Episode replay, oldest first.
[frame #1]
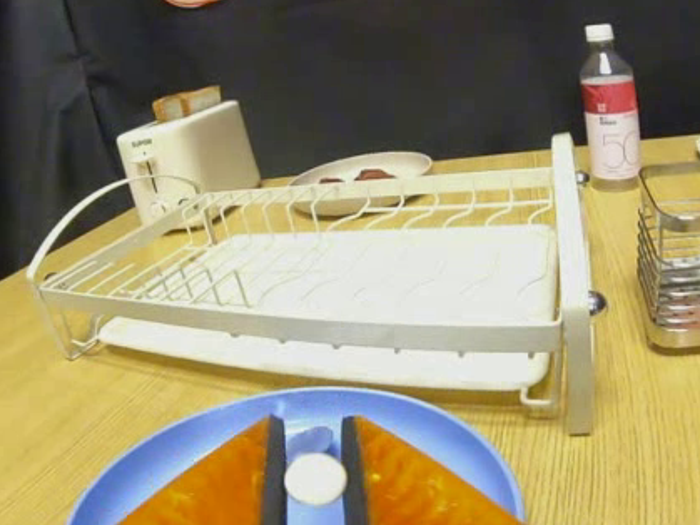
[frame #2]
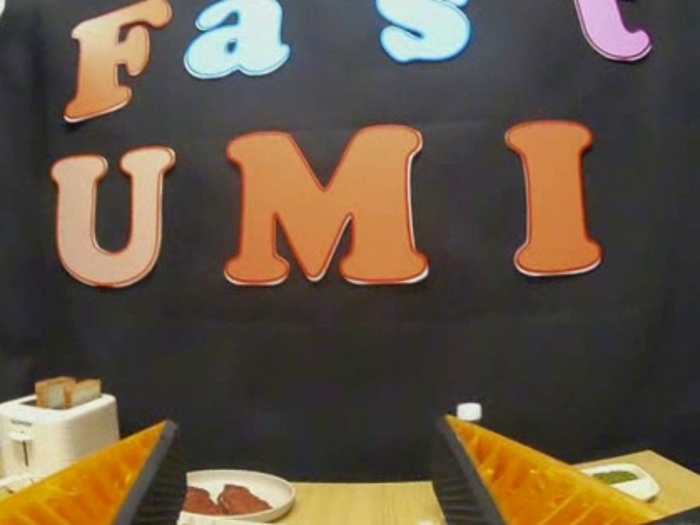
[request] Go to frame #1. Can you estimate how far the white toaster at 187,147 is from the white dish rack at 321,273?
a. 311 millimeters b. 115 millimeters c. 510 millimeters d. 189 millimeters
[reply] a.
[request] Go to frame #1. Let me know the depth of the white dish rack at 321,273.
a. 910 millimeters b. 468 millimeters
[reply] b.
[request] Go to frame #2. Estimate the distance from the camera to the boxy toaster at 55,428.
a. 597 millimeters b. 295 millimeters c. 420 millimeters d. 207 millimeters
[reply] a.
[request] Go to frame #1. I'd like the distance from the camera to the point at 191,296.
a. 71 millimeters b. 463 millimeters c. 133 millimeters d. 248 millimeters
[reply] b.
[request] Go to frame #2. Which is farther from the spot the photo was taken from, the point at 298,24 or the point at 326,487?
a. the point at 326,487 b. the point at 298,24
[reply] b.
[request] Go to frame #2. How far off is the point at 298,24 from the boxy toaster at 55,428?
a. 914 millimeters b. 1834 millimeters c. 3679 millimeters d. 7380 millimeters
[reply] a.
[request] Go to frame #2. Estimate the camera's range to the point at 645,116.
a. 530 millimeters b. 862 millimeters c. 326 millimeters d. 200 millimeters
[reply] b.
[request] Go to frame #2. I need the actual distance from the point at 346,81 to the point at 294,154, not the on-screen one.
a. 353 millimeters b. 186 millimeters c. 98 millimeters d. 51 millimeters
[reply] b.
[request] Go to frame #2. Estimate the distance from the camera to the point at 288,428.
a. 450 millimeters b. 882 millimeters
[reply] b.
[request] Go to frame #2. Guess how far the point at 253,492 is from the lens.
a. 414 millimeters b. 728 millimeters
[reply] b.
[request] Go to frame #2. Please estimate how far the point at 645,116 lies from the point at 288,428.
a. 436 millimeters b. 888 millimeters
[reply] b.
